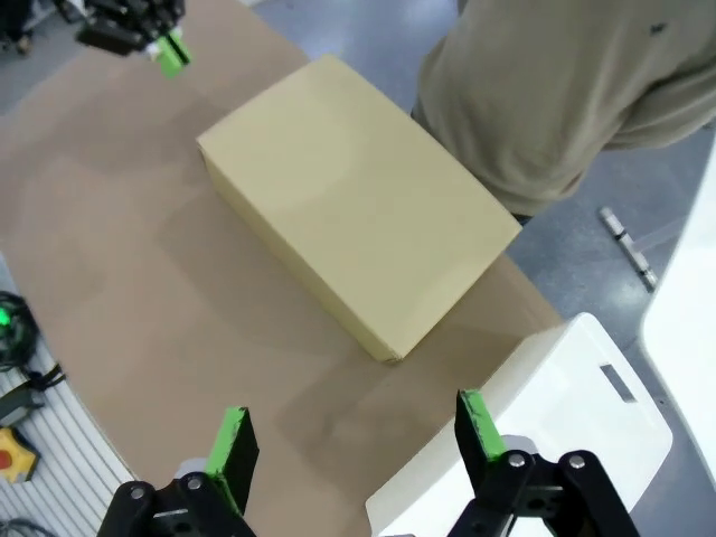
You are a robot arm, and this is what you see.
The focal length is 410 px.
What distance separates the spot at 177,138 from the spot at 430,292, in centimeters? 43.9 centimeters
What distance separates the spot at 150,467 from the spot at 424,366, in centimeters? 38.8 centimeters
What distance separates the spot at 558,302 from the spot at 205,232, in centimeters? 147.5 centimeters
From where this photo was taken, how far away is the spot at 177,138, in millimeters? 551 millimeters
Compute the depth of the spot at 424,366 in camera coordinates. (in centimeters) 51.7 centimeters
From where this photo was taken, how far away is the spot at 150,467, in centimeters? 44.1 centimeters
